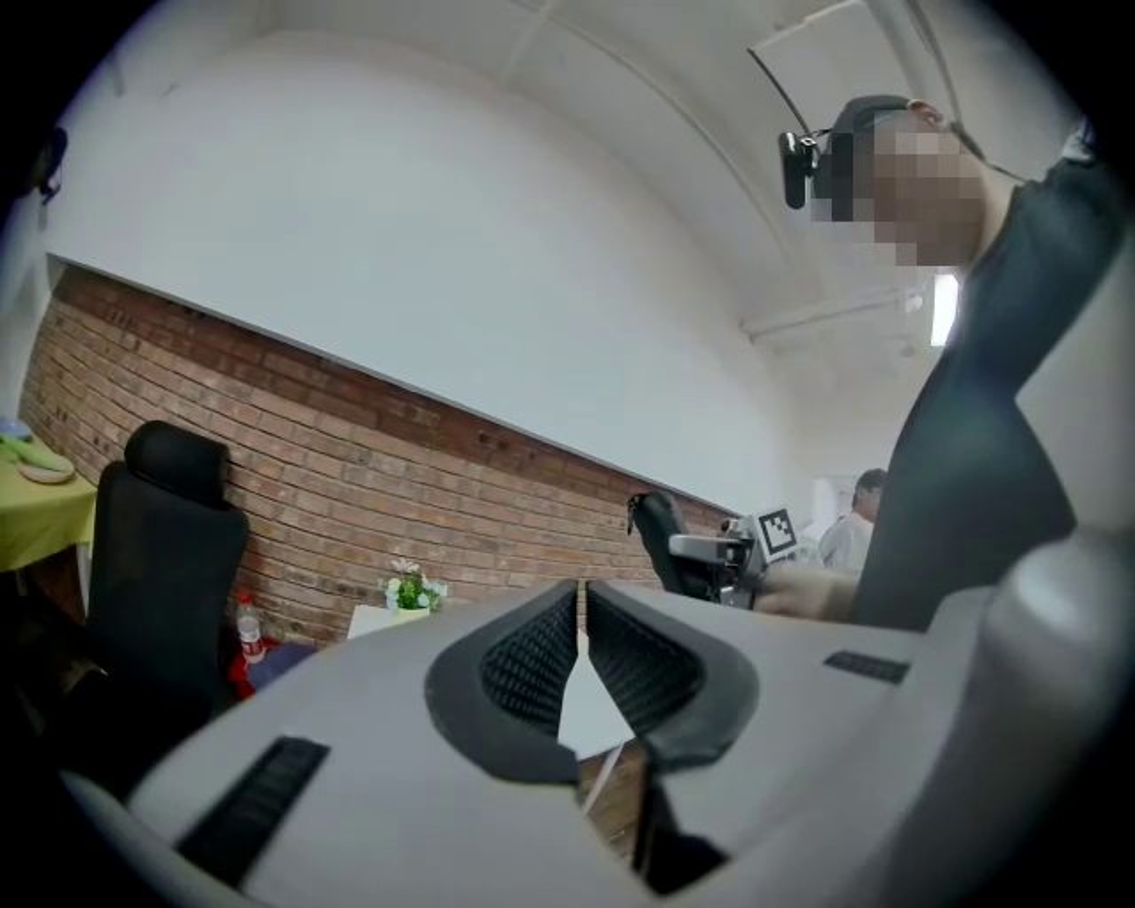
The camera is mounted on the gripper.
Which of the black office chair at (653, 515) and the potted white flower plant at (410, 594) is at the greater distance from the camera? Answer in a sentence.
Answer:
I'd go with the potted white flower plant.
